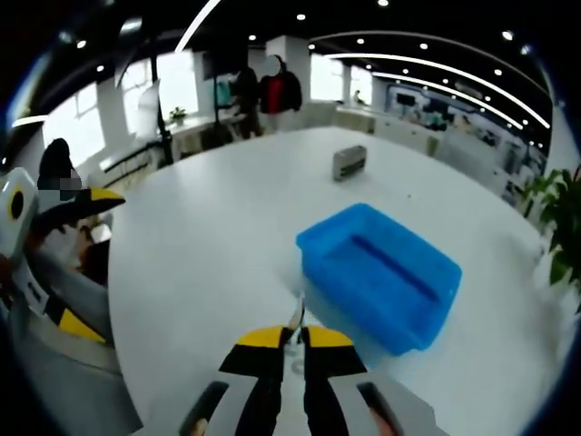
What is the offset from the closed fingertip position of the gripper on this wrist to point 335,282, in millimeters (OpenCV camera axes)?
(36, -13, 52)

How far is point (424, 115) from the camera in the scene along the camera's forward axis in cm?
341.6

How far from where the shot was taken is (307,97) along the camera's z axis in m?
3.548

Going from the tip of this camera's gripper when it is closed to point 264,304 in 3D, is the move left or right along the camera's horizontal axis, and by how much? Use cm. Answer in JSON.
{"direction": "left", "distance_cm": 3.6}

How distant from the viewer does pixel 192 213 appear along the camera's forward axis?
0.337 m

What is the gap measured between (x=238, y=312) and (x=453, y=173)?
35.21 inches

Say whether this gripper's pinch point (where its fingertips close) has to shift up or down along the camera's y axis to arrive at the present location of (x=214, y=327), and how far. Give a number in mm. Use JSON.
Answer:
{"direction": "down", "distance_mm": 41}

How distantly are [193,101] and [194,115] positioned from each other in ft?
1.128

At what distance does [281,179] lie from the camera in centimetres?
43.6

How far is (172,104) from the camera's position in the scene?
106.89 inches

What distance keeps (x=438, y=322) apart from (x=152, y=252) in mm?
389

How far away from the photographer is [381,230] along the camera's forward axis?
0.771ft

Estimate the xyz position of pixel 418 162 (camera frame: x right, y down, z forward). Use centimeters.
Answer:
(49.2, -27.2, 60.8)

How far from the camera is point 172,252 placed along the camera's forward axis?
25.8 cm

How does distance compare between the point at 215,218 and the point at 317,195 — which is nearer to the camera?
the point at 215,218

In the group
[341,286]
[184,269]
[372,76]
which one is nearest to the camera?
[341,286]

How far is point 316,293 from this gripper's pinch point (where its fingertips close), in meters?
0.090

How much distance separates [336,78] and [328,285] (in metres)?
6.133

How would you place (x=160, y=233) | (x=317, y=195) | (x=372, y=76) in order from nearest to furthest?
(x=160, y=233), (x=317, y=195), (x=372, y=76)

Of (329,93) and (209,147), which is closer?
(209,147)

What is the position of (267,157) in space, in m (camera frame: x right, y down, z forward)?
(-0.080, -0.228, 0.563)

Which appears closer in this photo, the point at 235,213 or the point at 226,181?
the point at 235,213

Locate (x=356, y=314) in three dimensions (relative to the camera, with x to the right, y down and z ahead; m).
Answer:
(0.063, 0.084, 0.173)

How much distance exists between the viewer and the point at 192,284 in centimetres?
21.7

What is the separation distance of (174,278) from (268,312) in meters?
0.139

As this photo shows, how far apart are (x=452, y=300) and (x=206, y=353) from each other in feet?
0.826

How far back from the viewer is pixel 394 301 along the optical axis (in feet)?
0.636
